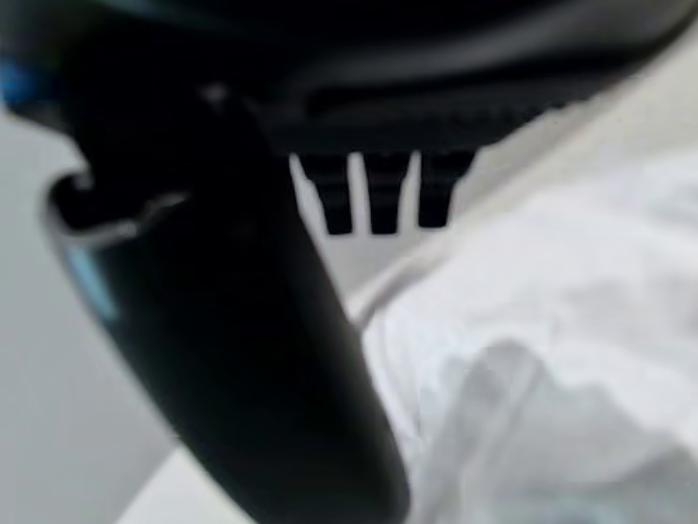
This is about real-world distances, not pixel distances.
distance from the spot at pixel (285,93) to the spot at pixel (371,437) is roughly 5.2 cm
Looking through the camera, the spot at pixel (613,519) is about 10.7 cm away.
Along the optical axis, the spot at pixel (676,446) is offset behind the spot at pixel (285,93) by 6.0 cm.
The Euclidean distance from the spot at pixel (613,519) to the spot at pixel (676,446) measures 2.8 cm.
